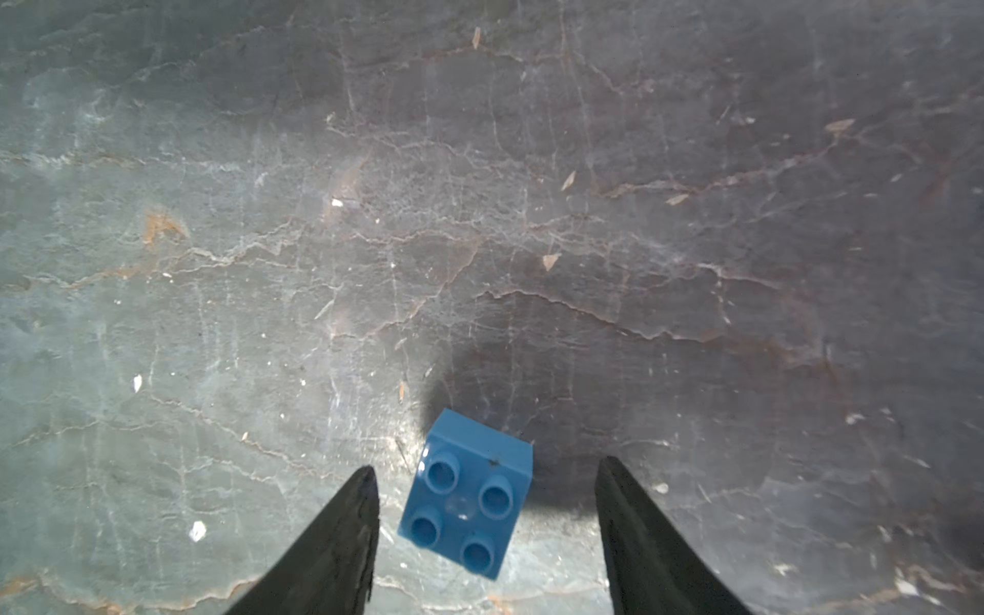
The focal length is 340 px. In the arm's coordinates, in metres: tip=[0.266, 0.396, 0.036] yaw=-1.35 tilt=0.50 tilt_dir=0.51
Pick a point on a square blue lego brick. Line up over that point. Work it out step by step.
Square blue lego brick: at (469, 490)
Spot straight below the gripper: (486, 495)
Error right in the picture ≈ -0.005 m
Error up in the picture ≈ 0.002 m
Picture right, in the arm's axes = (cos(yaw), sin(yaw)) = (cos(-1.35), sin(-1.35)) = (0.219, -0.976)
Picture up, in the arm's axes = (-sin(yaw), cos(yaw)) = (0.976, 0.219)
Move = error right * picture right + error up * picture up = -0.005 * (0.219, -0.976) + 0.002 * (0.976, 0.219) = (0.001, 0.005) m
Target = tip + move = (0.266, 0.396) + (0.001, 0.005) = (0.267, 0.401) m
Distance to move = sqrt(0.001^2 + 0.005^2) = 0.005 m
Lined up to begin with (within 0.02 m)? 0.005 < 0.02, so yes
